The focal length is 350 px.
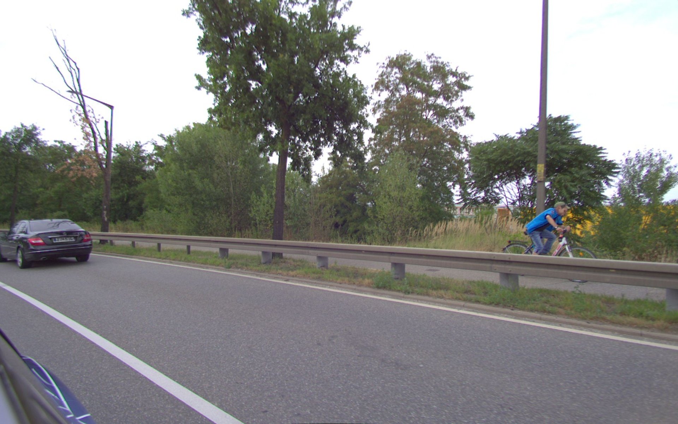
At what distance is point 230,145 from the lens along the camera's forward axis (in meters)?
20.9

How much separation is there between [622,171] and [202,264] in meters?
15.0

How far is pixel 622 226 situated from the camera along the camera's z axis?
15.9m

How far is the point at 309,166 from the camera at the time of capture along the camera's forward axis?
12515mm

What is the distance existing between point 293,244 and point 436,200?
1007cm

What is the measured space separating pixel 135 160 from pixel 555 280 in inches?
1749

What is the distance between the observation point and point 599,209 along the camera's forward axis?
1215 centimetres

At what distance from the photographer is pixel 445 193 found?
23.9 meters

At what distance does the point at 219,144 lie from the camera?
2206cm

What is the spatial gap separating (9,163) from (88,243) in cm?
1883

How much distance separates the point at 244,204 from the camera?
68.7ft

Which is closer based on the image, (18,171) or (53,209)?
(18,171)

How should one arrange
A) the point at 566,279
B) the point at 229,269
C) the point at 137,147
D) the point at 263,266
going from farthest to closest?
the point at 137,147 > the point at 263,266 > the point at 229,269 > the point at 566,279

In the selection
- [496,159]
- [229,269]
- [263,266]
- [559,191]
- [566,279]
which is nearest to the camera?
[566,279]

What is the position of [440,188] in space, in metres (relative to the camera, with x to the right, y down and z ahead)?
(7.28, -1.46, 24.05)

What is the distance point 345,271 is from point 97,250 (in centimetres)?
727

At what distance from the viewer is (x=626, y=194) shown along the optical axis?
1836 centimetres

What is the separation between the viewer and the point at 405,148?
19626 millimetres

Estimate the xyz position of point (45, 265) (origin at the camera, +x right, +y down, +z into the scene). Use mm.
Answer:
(-7786, 1433, 9515)

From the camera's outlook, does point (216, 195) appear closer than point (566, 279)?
No

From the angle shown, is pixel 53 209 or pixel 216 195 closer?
pixel 216 195

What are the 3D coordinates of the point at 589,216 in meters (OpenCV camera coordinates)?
(8.99, 0.19, 12.36)

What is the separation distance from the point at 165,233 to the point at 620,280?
2636 centimetres
